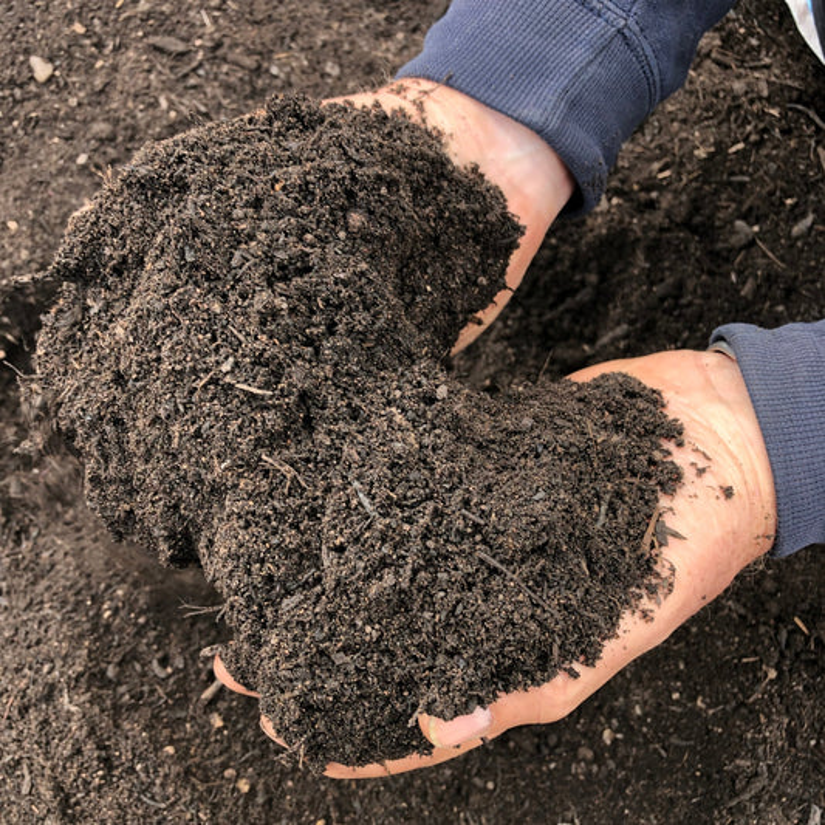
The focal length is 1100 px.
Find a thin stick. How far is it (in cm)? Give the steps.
Location: (650, 528)
Edges: (643, 551), (658, 505)
Size in the image = √((658 - 643)² + (551 - 505)²) = 48 px
Actual size ≈ 1.5 cm
Depth = focal length · actual size / size in the image = 1100 · 1.5 / 48 = 34.4 cm
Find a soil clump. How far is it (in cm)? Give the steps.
Location: (344, 426)
Edges: (135, 157), (539, 681)
Size in the image = √((539 - 135)² + (681 - 157)²) = 662 px
Actual size ≈ 20.0 cm
Depth = focal length · actual size / size in the image = 1100 · 20.0 / 662 = 33.2 cm
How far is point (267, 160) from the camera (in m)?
0.34
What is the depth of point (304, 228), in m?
0.34
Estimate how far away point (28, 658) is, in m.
0.43
